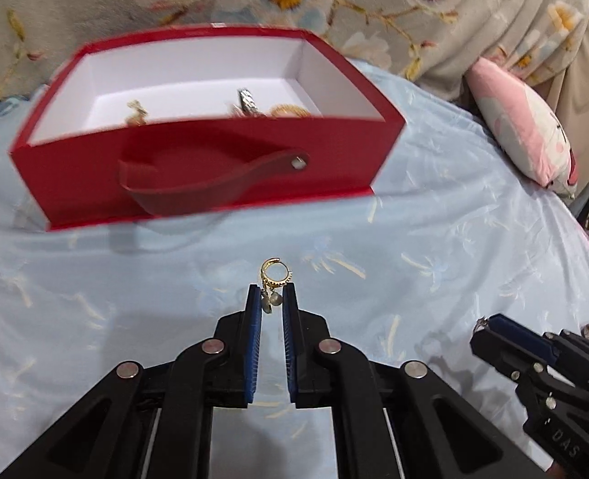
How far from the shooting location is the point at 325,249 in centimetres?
23.0

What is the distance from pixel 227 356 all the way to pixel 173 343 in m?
0.098

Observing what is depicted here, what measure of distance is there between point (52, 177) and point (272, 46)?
344 millimetres

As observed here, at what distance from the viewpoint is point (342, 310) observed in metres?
0.197

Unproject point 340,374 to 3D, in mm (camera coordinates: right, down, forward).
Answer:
(13, 37, 71)

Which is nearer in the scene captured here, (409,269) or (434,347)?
(434,347)

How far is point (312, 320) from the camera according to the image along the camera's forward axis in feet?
0.322

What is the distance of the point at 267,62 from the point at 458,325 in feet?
1.362

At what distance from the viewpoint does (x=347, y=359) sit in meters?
0.075

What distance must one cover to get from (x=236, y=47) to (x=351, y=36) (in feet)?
0.884

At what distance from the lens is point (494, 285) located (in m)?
0.241

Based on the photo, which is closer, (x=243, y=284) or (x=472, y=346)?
(x=472, y=346)

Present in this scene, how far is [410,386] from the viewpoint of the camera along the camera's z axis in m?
0.063

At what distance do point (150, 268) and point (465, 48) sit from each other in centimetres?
72.8

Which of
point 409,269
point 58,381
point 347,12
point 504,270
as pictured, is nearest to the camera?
point 58,381

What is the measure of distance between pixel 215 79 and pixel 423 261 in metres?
0.367

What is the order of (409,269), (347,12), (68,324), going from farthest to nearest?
(347,12)
(409,269)
(68,324)

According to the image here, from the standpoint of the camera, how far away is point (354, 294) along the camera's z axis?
0.208 meters

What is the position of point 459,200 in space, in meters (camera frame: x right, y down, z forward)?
(0.220, -0.047, 0.323)

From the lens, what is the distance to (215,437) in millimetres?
126

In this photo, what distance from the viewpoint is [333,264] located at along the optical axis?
0.729 feet

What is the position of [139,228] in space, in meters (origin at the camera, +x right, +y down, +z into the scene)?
(-0.124, -0.008, 0.200)

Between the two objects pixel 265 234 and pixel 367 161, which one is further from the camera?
pixel 367 161
